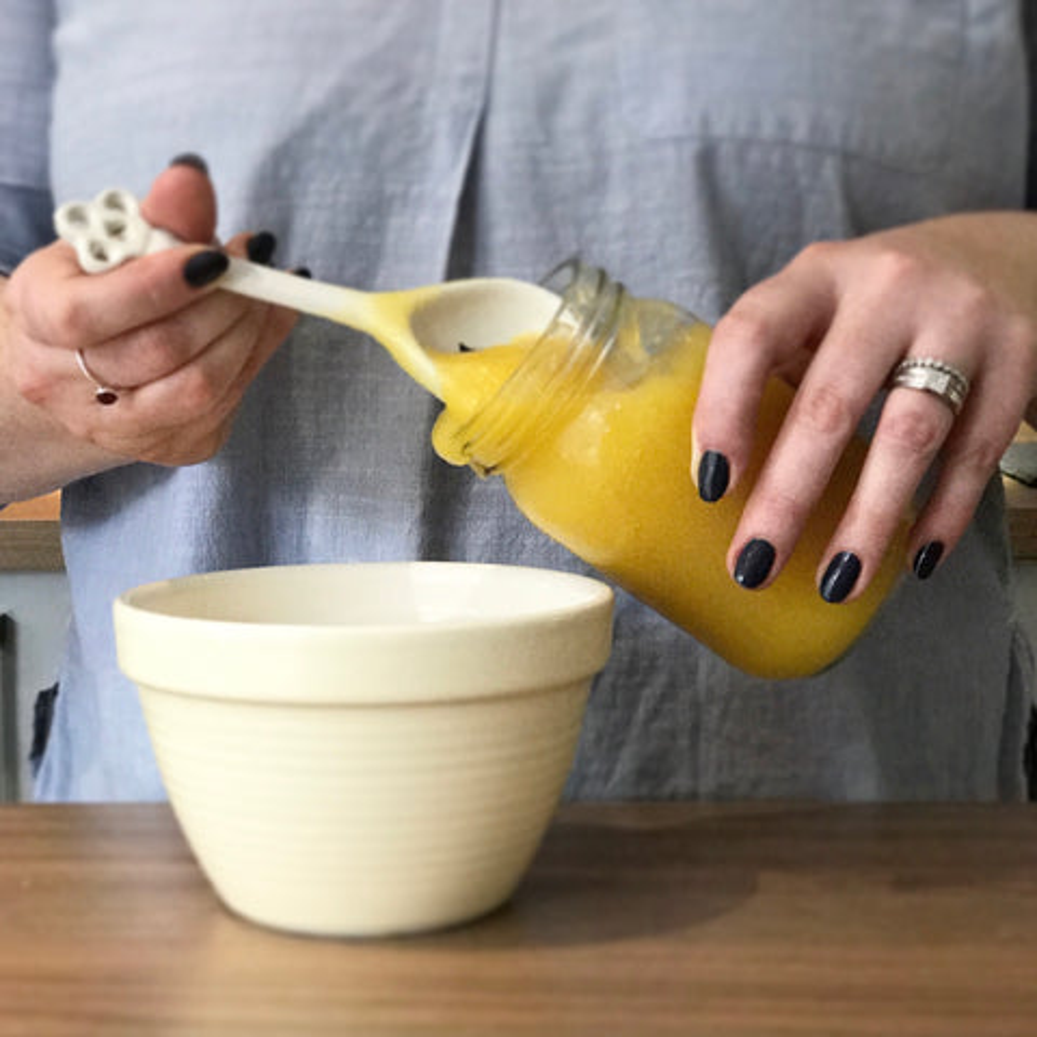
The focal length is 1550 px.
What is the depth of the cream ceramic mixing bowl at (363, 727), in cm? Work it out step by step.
Opposite edges: (117, 649), (610, 649)
True size ≈ 16.2 cm
Apparent size = 610 - 117 = 493 px
Distance from the camera = focal length · true size / apparent size = 1550 · 16.2 / 493 = 50.9 cm
